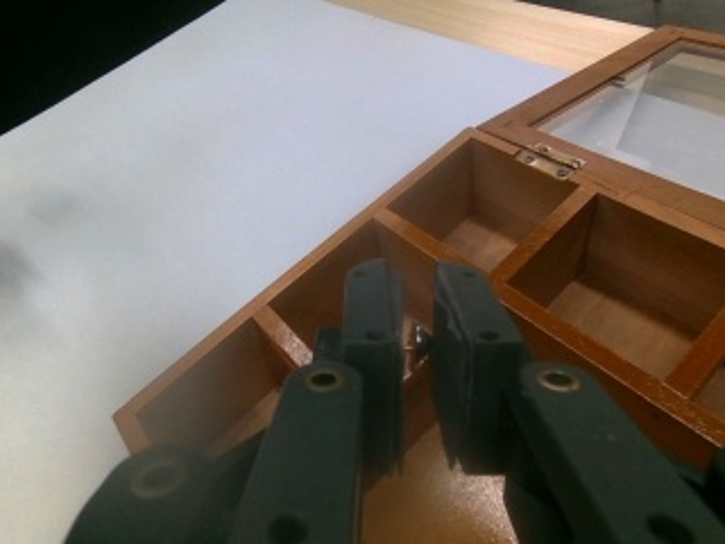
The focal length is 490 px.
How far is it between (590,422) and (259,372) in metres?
0.17

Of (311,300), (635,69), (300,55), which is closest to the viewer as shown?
(311,300)

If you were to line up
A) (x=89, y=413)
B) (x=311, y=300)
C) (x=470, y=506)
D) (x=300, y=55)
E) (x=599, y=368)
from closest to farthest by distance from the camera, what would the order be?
(x=599, y=368) → (x=470, y=506) → (x=311, y=300) → (x=89, y=413) → (x=300, y=55)

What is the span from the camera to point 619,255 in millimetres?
199

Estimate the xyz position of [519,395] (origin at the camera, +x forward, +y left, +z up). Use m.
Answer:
(0.069, -0.022, -0.017)

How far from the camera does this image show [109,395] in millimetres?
246

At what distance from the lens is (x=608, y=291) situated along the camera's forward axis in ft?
0.70

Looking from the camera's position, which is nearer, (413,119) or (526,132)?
(526,132)

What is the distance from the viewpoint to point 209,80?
0.42 meters

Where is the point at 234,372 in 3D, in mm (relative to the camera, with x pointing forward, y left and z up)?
(198, 51, -40)

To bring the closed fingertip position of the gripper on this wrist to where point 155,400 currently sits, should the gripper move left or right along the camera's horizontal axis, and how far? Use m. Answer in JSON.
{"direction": "left", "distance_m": 0.084}

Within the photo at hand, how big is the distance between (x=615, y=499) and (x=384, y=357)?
1.47 inches

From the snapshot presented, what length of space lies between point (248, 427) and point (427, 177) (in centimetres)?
13.4

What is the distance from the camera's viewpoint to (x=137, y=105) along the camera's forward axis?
42.7 cm

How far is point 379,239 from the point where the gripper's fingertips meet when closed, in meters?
0.10

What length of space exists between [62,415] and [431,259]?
201mm

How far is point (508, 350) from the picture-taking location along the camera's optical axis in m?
0.07

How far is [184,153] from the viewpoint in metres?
0.36

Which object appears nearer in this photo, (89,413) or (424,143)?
(89,413)

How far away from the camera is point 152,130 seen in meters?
0.40

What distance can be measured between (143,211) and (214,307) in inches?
4.40

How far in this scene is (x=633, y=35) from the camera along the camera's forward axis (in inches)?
13.97

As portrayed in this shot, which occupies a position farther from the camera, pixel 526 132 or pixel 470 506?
pixel 526 132

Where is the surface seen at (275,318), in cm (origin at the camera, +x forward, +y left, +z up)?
(18.6, 3.3, -1.7)

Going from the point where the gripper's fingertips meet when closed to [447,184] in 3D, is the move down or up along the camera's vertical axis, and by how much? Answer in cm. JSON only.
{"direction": "up", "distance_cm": 4.7}

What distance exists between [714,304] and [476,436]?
0.15 m

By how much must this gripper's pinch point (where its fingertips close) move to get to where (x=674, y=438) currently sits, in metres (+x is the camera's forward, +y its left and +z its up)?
(0.026, -0.079, -0.041)
